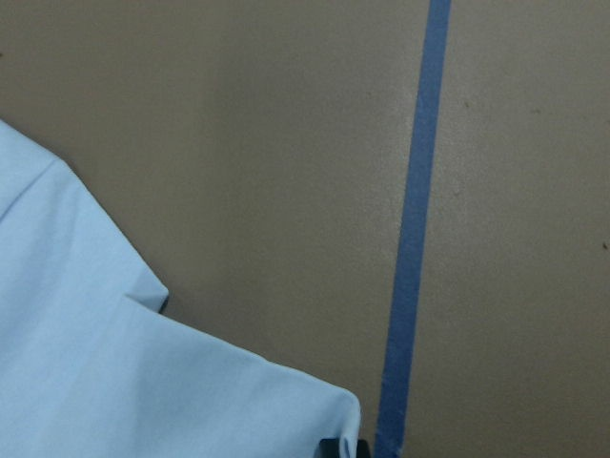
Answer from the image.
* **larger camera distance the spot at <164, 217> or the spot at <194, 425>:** The spot at <164, 217>.
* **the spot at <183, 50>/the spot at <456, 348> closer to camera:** The spot at <456, 348>.
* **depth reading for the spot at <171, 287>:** 18 cm.
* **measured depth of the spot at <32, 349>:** 17 cm.
